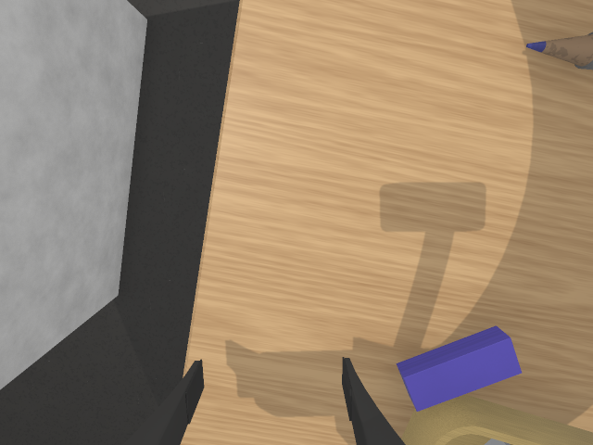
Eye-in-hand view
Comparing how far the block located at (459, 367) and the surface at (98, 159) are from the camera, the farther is the surface at (98, 159).
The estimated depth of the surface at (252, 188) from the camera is 19 cm.
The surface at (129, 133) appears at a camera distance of 81 cm.
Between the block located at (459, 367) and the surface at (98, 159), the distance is 74 cm.
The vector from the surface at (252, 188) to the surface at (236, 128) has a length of 3 cm.
